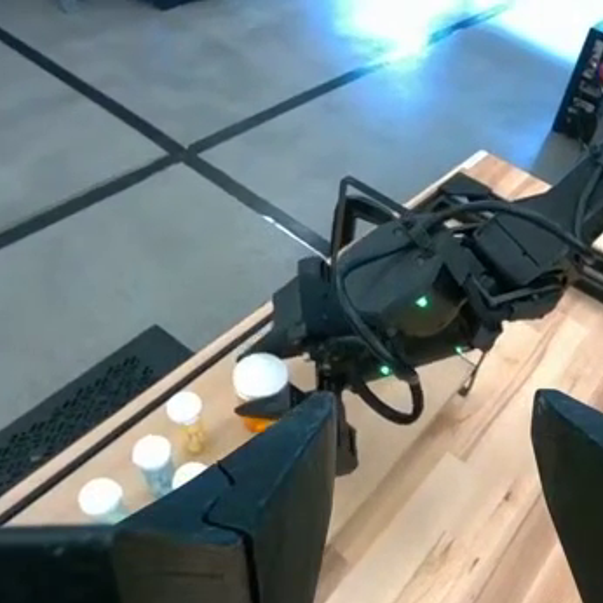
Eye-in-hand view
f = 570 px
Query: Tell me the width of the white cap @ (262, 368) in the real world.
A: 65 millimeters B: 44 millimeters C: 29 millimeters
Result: B
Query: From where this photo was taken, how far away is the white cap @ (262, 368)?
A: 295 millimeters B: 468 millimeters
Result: B
